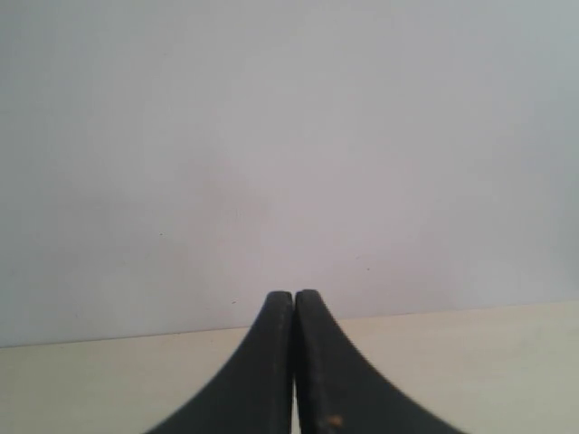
Operator: Tell me the distance between the surface at (448, 295) and the table seen at (507, 363). Report lengths in meters. Tell me briefly.
Robot: approx 0.133 m
Operator: Quick one: depth of the table seen at (507, 363)? Report lengths in meters. Tell me briefly.
Robot: It's 0.555 m away.
Operator: distance from camera to the surface at (494, 161)? Report lengths in meters. Tell me briefly.
Robot: I'd estimate 0.600 m.
Operator: The surface at (404, 80) is how far from the camera? Report lengths in meters. Tell me briefly.
Robot: 0.565 m from the camera.
Operator: Quick check: how far is the surface at (494, 161) from the surface at (124, 137)? Report lengths in meters. Tell me briefly.
Robot: It's about 0.496 m.
Operator: How far into the scene is the surface at (124, 137), counting from the camera? Report lengths in meters. Tell me briefly.
Robot: I'd estimate 0.600 m.
